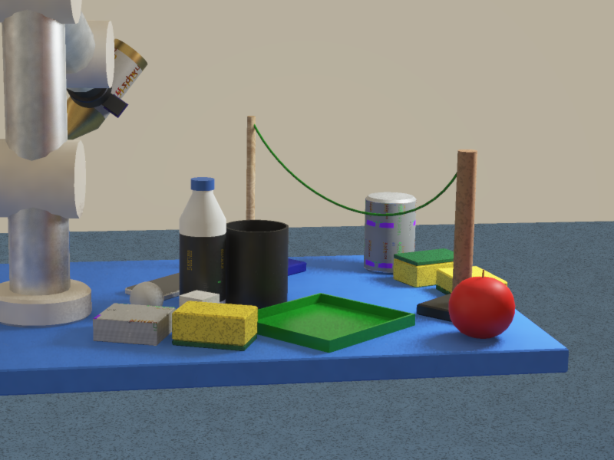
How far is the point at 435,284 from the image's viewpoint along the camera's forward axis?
1.927 metres

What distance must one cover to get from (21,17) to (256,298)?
459mm

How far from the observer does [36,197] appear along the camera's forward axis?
5.443 feet

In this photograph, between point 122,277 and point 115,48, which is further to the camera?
point 115,48

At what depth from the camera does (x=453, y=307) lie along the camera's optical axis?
164.8 centimetres

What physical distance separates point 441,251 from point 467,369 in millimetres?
384

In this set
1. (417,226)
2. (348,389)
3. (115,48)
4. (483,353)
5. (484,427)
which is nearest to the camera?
(483,353)

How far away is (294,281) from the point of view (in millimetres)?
1936

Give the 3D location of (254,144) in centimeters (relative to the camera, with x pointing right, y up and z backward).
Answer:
(-7.5, 12.2, -196.0)

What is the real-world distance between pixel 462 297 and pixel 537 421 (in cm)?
224.8

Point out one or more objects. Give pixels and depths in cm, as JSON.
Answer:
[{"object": "can", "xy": [387, 230], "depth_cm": 197.2}, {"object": "box", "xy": [133, 324], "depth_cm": 161.0}]

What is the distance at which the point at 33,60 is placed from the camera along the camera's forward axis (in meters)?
1.630

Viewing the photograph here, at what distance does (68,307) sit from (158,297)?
4.49 inches

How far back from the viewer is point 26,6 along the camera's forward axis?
5.287 feet

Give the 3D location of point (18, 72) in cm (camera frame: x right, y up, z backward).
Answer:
(-34.4, 18.8, -163.5)

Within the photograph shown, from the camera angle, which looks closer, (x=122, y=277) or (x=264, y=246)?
(x=264, y=246)

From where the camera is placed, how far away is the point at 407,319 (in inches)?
67.06

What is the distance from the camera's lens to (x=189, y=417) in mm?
3774
